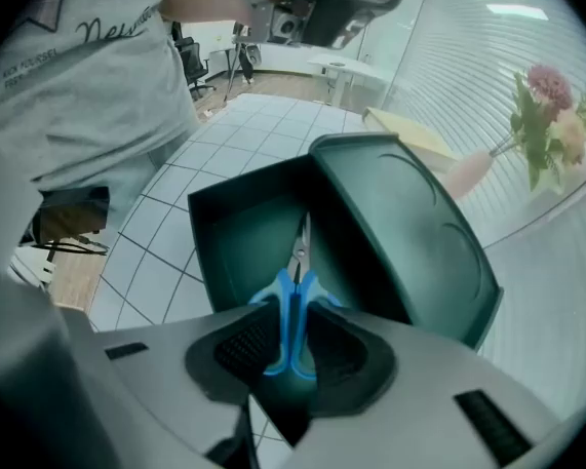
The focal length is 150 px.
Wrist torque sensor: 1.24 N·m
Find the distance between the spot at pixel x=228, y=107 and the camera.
Approx. 29.0 cm
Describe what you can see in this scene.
A gripper is positioned over an open dark green box, with a pair of blue-handled scissors between its jaws. The box sits on a white tiled surface with its lid leaning beside it, and there are flowers off to the right. A person in a grey shirt stands at the left, and an office-like room with a chair and a table is in the background.
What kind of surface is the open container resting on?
A white tiled surface
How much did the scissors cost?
I can't tell the price of the scissors from a photo.
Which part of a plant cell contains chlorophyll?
The chloroplasts
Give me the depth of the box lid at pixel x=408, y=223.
Approx. 12.1 cm
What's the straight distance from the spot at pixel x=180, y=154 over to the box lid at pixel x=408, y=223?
Approx. 34.3 cm
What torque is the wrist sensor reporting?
1.24 N·m
